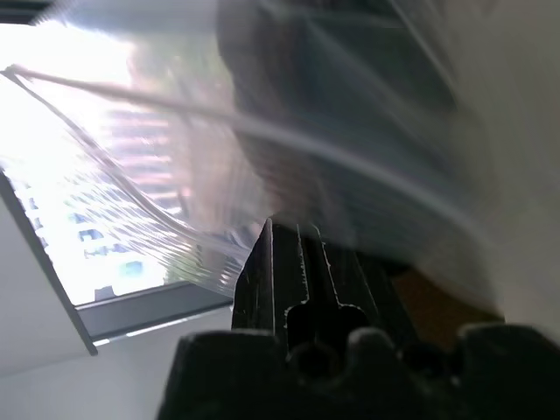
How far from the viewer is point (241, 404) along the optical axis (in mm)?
46

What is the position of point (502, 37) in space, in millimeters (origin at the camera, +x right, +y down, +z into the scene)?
(114, -86, 171)

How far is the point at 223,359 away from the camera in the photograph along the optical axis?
53mm

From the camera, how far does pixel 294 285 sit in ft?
0.211

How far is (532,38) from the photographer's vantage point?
0.168m

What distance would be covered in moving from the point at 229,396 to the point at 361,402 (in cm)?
1.8

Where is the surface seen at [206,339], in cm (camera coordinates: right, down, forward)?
(-1.1, 2.1, 5.6)

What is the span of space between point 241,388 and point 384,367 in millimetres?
22

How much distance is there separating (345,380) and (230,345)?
18 millimetres

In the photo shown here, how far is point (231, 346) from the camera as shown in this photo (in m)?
0.055

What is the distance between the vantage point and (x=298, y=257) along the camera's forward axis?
0.069 meters

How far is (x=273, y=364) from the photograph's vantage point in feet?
0.173

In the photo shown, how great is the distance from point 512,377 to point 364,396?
0.023 metres

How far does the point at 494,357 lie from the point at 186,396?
0.155 ft

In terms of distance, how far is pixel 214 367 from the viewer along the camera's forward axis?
5.1 cm

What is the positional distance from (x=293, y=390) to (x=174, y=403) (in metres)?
0.016

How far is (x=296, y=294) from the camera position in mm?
63

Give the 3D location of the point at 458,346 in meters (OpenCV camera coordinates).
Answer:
(0.030, 0.023, 0.056)
